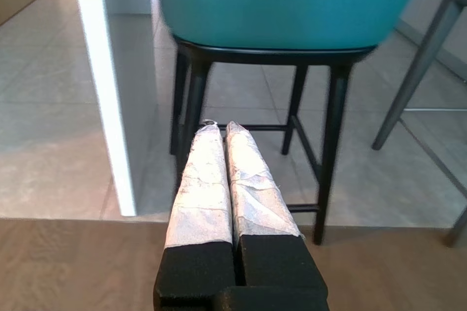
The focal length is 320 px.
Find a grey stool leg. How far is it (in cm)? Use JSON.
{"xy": [450, 10], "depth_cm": 87.0}
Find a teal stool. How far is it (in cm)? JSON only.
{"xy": [301, 18], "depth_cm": 46.6}
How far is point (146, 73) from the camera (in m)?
1.037
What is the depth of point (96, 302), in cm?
75.9
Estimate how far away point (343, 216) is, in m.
0.968
